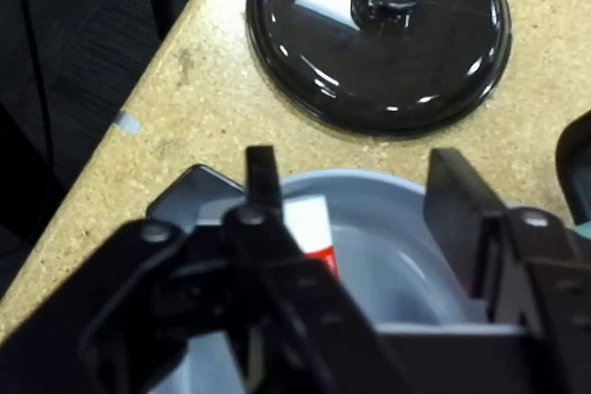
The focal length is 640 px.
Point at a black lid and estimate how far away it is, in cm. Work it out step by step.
Position in the image: (380, 29)
Edge pixels: (246, 20), (510, 20)
Apparent size = 510 - 246 = 264 px
Real size ~ 12.2 cm
Depth = focal length * real size / apparent size = 640 * 12.2 / 264 = 29.6 cm
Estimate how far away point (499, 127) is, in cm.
28.4
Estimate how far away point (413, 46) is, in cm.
28.3
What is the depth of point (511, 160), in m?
0.278
